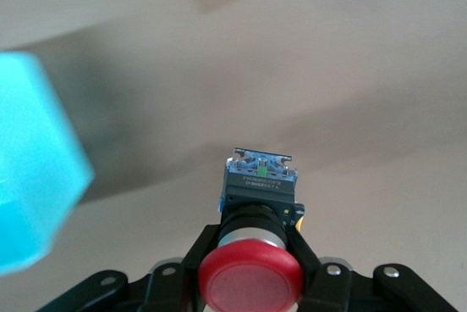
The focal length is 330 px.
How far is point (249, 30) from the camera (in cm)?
20.3
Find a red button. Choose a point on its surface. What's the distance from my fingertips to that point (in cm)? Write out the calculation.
Where the fingertips would meet: pixel (252, 243), depth ≈ 16.4 cm
Red button: pixel (250, 280), depth ≈ 11.3 cm
Forward = object depth − fingertip depth = 11.3 − 16.4 = -5.1 cm
Right of the fingertips ≈ 0.2 cm
Down from the fingertips ≈ -0.6 cm
Distance = √(forward² + right² + down²) = √((-5.1)² + 0.2² + (-0.6)²) = 5.1 cm
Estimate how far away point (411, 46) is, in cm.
21.3
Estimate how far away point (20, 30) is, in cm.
19.2
